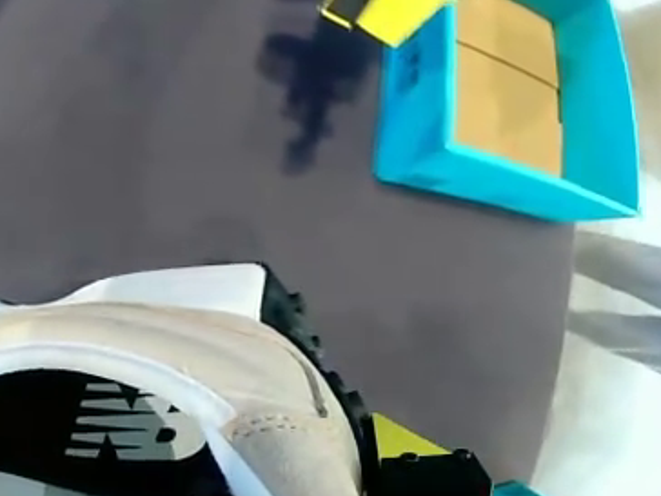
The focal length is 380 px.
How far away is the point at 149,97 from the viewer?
0.349m

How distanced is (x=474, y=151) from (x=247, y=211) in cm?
22.0

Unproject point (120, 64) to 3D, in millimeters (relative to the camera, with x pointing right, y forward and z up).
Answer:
(-230, 339, 204)

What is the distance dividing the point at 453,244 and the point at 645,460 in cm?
314.7

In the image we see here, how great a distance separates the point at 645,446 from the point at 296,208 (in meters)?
3.162

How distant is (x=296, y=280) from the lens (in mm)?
386

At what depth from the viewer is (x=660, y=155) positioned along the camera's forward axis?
5.928ft

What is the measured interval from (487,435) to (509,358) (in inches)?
4.42

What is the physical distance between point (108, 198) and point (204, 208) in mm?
103

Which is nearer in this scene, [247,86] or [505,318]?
[247,86]

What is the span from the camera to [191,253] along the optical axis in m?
0.359

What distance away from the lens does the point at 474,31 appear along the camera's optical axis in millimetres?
449

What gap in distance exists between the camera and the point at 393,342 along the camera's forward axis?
0.413 metres

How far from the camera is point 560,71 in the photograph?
19.02 inches

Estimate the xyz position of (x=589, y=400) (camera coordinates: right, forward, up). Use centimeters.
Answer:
(137.8, 157.6, -79.1)

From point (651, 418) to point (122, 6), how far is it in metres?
3.318

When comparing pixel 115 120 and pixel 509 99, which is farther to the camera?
pixel 509 99

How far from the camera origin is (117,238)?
33.9 centimetres

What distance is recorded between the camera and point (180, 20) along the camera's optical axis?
1.171ft

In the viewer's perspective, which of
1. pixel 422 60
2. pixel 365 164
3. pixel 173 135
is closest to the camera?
pixel 422 60

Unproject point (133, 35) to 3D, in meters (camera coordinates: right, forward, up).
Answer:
(-0.223, 0.343, 0.243)

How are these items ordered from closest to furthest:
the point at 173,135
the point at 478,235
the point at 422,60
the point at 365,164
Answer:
the point at 422,60 → the point at 173,135 → the point at 365,164 → the point at 478,235
